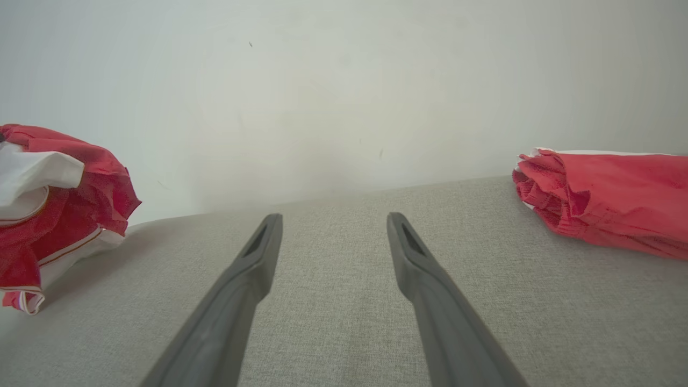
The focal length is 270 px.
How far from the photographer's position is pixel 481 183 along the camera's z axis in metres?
0.322

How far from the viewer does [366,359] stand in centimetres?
16.6

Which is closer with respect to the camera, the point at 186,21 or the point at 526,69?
the point at 526,69

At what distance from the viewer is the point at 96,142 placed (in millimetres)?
648

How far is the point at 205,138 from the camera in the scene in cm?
56.0

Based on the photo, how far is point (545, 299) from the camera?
0.169 m

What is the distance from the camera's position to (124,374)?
20.1 cm

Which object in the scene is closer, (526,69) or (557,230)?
(557,230)

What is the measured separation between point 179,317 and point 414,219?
0.809 feet

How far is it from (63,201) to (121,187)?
62 mm

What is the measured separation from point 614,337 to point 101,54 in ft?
2.772

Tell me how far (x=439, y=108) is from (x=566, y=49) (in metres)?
0.183

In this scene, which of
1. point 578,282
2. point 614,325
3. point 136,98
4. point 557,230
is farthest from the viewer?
point 136,98

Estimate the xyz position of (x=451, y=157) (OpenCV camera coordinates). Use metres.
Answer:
(0.192, -0.060, 0.465)

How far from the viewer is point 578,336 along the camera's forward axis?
0.146 m

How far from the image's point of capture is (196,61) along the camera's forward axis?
484mm

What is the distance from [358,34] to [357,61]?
37 mm

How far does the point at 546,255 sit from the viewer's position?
0.199 m

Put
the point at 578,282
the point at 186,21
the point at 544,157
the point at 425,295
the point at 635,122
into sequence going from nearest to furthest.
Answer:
the point at 425,295 < the point at 578,282 < the point at 544,157 < the point at 635,122 < the point at 186,21

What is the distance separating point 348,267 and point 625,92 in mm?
470

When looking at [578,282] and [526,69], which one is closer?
[578,282]

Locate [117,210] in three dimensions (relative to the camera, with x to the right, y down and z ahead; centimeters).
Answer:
(-30.6, 2.7, 34.9)

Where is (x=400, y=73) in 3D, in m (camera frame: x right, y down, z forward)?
(0.091, -0.187, 0.418)
